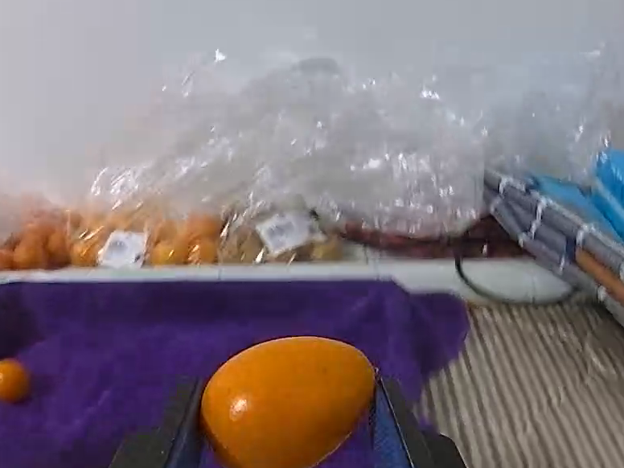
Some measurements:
For my depth test, please say which of the purple towel and the larger orange at (280, 405) is the farther object.
purple towel
The larger orange at (280, 405): how wide (cm)?
4.2
Give me the direct distance from the larger orange at (280, 405) to the purple towel at (106, 351). [cm]
29.3
